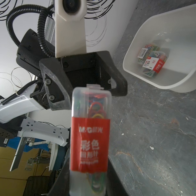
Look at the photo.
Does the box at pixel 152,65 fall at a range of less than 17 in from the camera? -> yes
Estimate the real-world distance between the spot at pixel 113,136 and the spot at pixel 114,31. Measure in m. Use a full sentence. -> The vector from the spot at pixel 113,136 to the spot at pixel 114,31 has a length of 0.564 m.
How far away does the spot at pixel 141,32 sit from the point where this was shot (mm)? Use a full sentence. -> The camera sees the spot at pixel 141,32 at a depth of 390 mm.
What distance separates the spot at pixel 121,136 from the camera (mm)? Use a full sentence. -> The spot at pixel 121,136 sits 408 mm from the camera.
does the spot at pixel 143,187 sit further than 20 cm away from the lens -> yes
